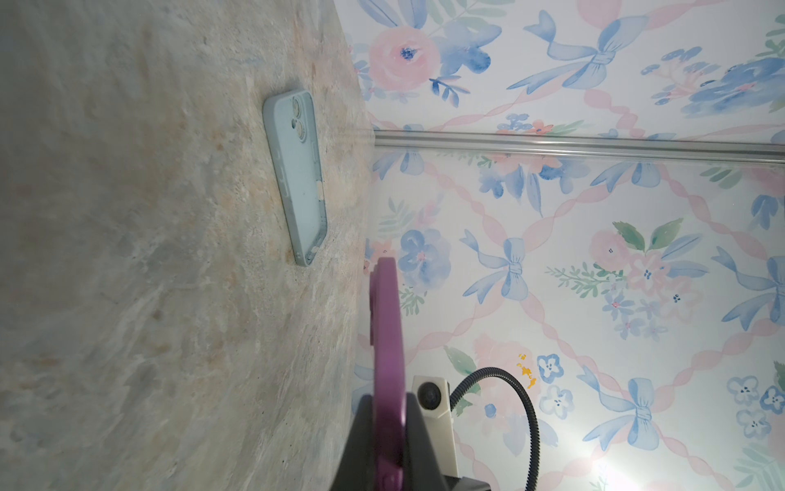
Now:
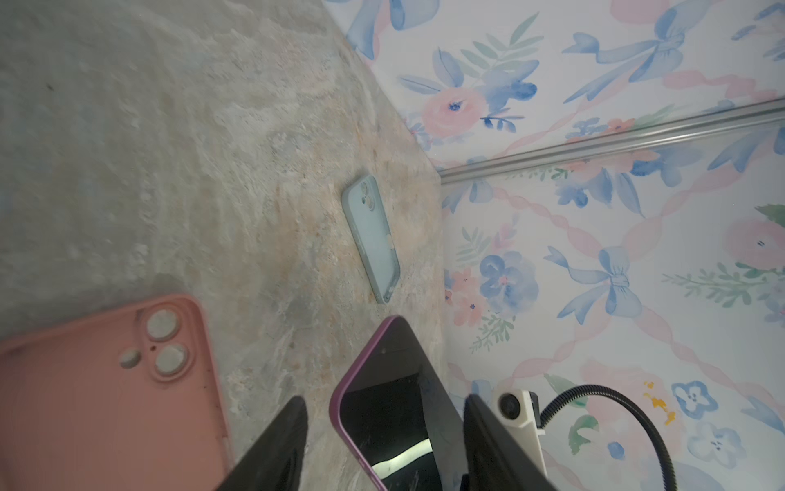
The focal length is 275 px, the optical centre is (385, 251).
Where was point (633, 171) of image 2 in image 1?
[541, 173]
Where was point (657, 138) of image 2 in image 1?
[563, 149]
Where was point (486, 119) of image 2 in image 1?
[434, 82]
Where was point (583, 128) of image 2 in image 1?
[513, 122]
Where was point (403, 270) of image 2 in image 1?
[329, 229]
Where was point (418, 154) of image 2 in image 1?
[358, 99]
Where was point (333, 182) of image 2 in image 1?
[253, 77]
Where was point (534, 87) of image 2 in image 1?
[488, 60]
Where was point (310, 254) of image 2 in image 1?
[205, 174]
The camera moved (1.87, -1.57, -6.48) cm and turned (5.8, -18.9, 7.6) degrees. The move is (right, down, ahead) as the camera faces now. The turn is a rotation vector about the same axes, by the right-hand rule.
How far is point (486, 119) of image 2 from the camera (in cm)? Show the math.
Match in image 1: (434, 82)
Lens distortion: small, but non-square pixels can throw off triangulation
Depth by eye ≈ 55.5 cm
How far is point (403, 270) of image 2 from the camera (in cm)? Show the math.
Match in image 1: (329, 229)
Lens distortion: small
With the camera's turn undone = (329, 229) rotated by (-5.8, 18.9, -7.6) degrees = (420, 259)
Disparity in x = 420 - 403 = 17 px
Pixels from centre = 420 - 385 = 35 px
Depth = (focal length × move right - pixels from centre × move ahead) / disparity = (275 × 1.87 - 35 × (-6.48)) / 17 = (514.25 - (-226.8)) / 17 = 741.05 / 17 = 43.6 cm
